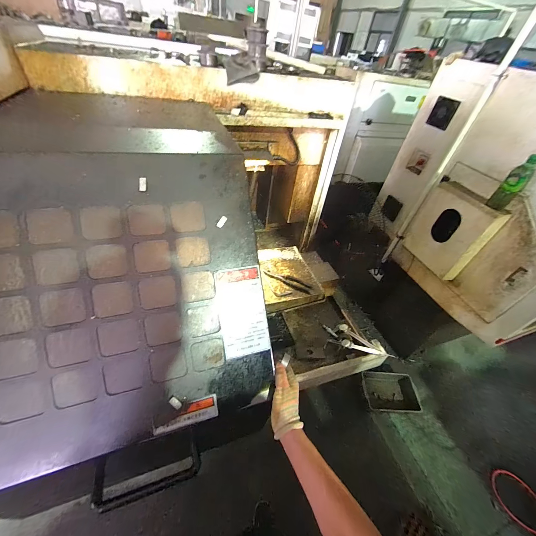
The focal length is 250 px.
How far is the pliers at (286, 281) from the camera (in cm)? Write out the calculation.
Edge pixels: (263, 270), (313, 290)
Physical size across the view ≈ 22.1 cm
Size in pixels = √((313 − 263)² + (290 − 270)²) = 54 px
Depth = focal length × physical size ÷ size in pixels = 250 × 22.1 ÷ 54 = 102.3 cm
